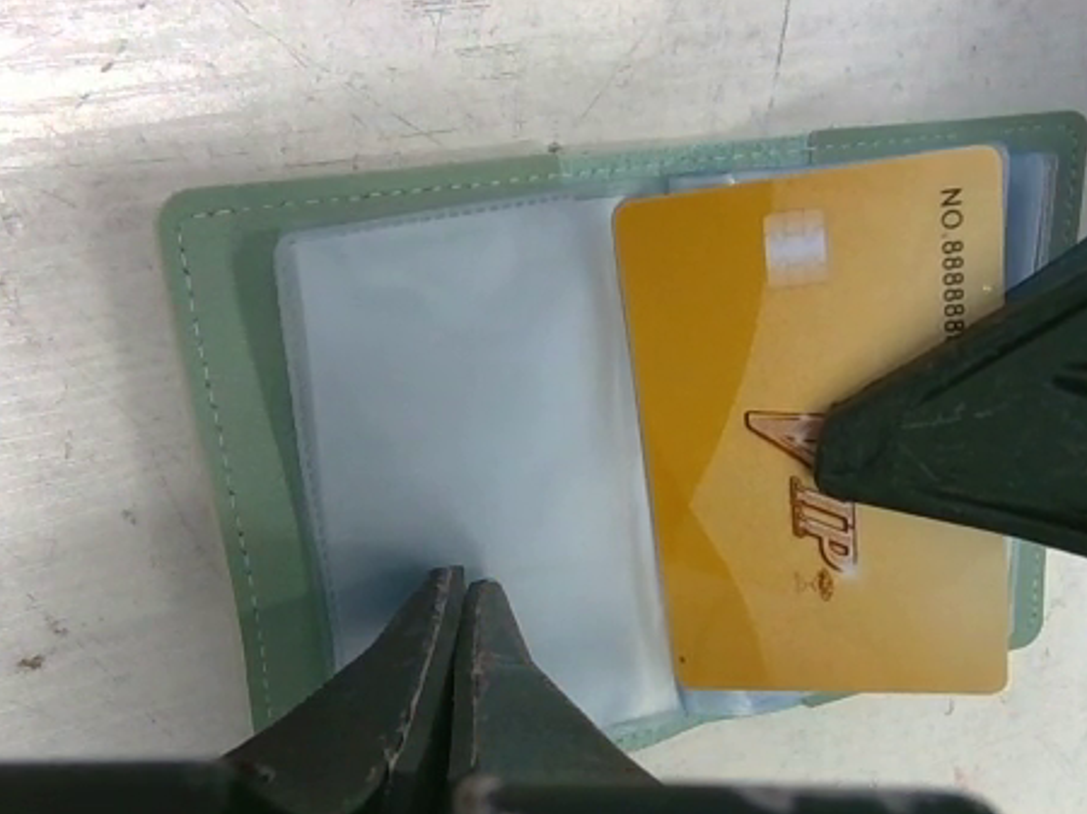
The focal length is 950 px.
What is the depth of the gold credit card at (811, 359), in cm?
14.9
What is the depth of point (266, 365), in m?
0.135
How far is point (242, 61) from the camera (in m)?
0.125
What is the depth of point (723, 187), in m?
0.137
